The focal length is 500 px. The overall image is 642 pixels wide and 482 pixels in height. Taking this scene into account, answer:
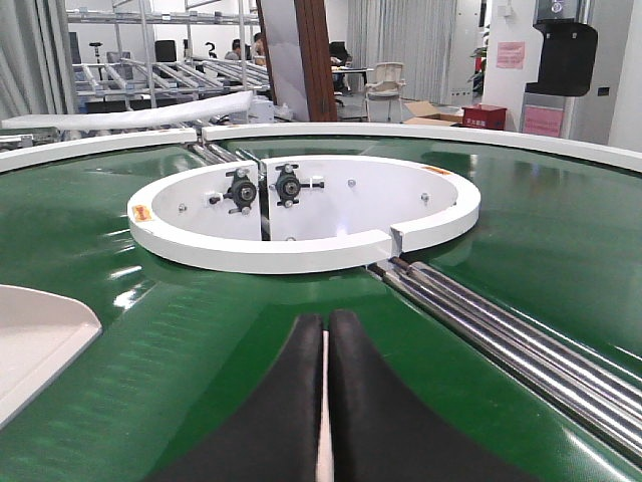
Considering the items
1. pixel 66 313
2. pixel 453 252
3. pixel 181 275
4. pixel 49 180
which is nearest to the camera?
pixel 66 313

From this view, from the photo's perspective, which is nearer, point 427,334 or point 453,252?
point 427,334

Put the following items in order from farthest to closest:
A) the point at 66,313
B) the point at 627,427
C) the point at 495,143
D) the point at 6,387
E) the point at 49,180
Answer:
the point at 495,143 > the point at 49,180 > the point at 66,313 > the point at 6,387 > the point at 627,427

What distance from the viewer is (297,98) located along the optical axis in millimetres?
2311

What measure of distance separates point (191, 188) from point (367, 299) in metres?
0.57

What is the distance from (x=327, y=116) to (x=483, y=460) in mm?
2218

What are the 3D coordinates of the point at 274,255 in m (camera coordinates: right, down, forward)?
(-0.063, 0.042, 0.663)

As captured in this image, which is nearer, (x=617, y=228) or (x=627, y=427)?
(x=627, y=427)

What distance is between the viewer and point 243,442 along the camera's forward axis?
0.07 meters

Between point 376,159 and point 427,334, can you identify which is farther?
point 376,159

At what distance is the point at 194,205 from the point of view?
41.44 inches

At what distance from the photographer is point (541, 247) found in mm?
778

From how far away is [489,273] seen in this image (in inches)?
27.25

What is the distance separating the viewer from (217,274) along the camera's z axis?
0.68 m

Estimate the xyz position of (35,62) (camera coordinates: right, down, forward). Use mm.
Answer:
(-1470, -832, 2570)

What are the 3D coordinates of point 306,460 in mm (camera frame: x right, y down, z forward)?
(-2, 31, 65)

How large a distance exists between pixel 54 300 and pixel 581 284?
2.118 ft

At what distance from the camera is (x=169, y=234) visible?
72.4cm

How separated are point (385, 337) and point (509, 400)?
0.459 feet

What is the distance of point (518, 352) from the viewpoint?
0.52 metres

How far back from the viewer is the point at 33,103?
2.54m

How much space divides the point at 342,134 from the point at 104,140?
77.5 cm

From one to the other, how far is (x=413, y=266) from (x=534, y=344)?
0.700ft
